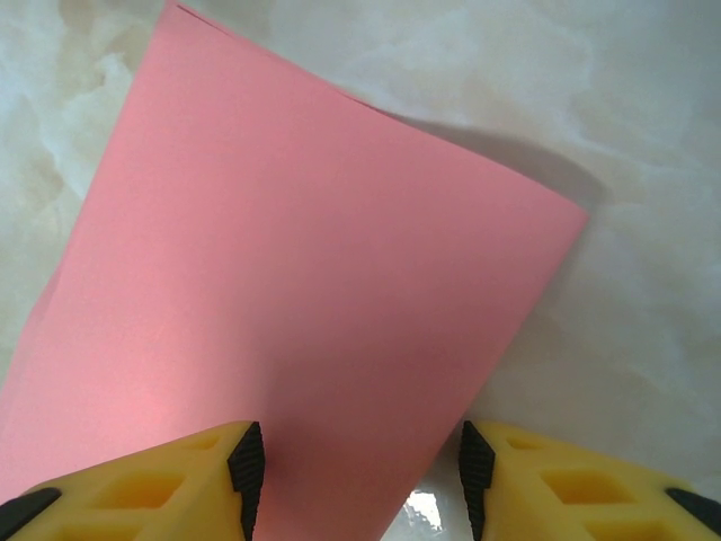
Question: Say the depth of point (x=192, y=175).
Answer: approx. 3.8 inches

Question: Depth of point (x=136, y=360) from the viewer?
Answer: approx. 4.1 inches

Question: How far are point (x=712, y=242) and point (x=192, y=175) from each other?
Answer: approx. 4.1 inches

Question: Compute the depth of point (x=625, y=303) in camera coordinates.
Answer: approx. 3.4 inches

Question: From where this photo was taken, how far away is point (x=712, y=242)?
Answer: approx. 3.2 inches

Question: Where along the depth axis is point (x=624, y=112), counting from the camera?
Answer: approx. 3.2 inches

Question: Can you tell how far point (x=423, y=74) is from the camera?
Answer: approx. 3.4 inches

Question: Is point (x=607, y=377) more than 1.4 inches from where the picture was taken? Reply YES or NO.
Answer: YES

